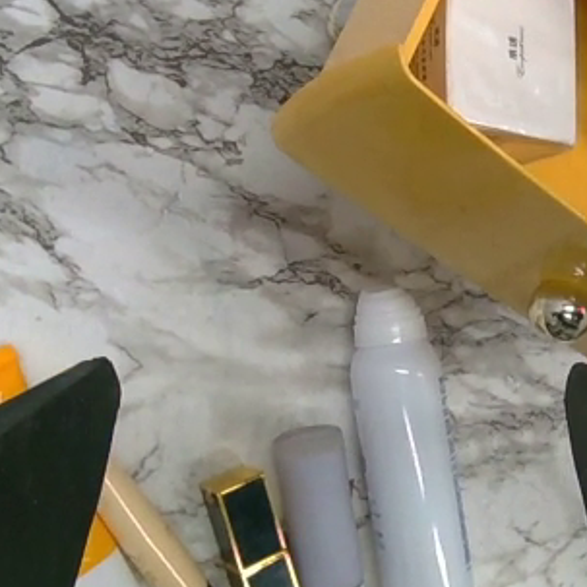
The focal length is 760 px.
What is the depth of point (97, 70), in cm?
32.2
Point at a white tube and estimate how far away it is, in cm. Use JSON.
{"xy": [396, 370], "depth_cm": 34.8}
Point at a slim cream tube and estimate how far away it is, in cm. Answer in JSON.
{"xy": [150, 545], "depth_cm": 30.2}
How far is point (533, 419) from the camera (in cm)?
43.6
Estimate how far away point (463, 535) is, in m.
0.357
